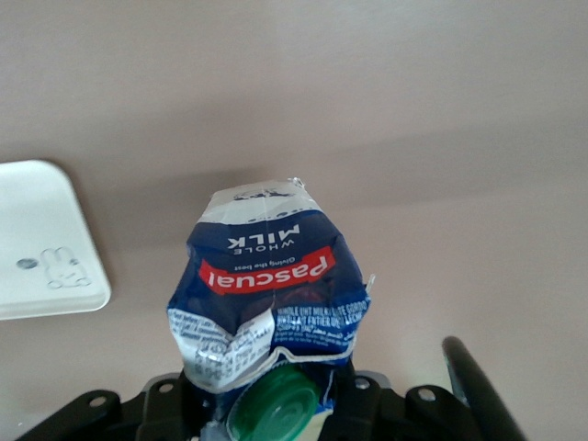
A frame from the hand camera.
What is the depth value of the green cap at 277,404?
114 mm from the camera.
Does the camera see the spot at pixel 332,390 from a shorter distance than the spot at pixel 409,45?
yes
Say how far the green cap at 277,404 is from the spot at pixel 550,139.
Around 466 mm.
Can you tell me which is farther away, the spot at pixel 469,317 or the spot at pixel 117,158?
The spot at pixel 469,317 sits farther back.
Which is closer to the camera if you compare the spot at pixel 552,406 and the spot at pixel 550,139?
It looks like the spot at pixel 550,139 is nearer.
